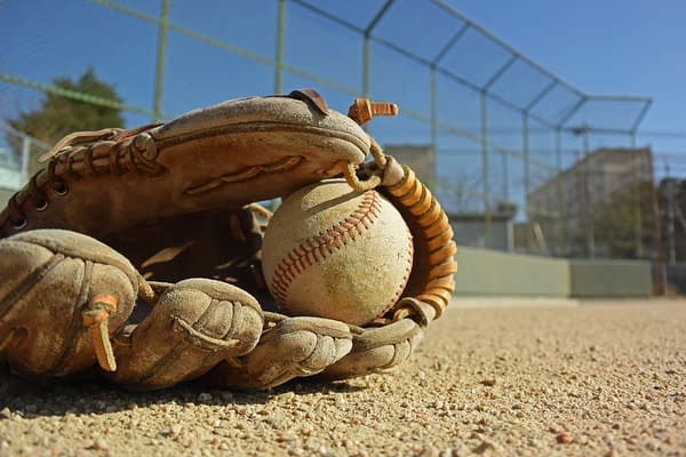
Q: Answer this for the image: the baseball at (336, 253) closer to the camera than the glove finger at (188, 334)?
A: No
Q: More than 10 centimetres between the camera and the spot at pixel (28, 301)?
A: Yes
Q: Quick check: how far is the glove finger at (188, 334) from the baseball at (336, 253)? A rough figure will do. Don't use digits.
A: Nine centimetres
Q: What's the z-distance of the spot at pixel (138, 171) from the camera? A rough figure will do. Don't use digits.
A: Thirty-eight centimetres
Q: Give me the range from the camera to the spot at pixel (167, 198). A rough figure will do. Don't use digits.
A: Forty centimetres
